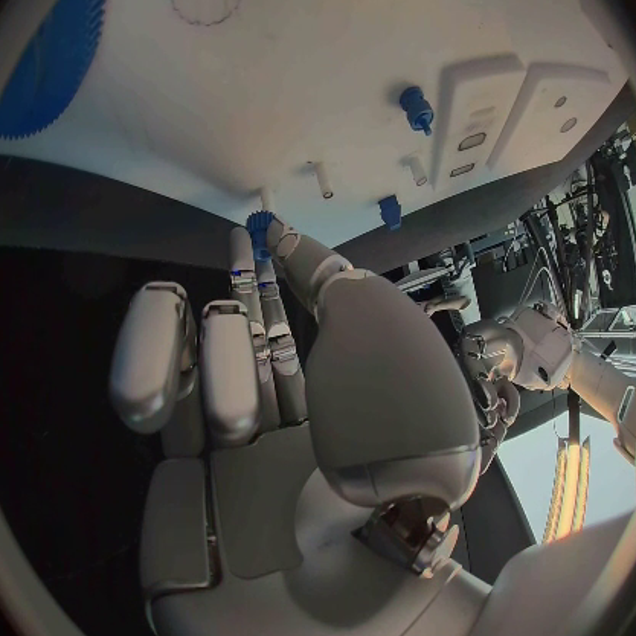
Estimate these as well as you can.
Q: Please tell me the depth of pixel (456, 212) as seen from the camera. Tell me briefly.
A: About 10.4 in from the camera.
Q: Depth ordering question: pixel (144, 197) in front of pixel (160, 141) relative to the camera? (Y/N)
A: N
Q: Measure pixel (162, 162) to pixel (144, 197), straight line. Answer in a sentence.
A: That's roughly 1.4 in.
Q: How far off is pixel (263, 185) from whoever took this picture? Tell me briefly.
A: Somewhere near 4.7 in.
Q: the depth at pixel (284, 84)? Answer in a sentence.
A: The camera is 2.5 in from pixel (284, 84).
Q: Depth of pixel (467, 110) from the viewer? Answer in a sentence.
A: I'd estimate 3.2 in.
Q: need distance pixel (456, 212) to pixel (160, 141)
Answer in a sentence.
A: They're about 14.2 in apart.
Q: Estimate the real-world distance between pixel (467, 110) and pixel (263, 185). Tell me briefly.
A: Close to 5.5 in.
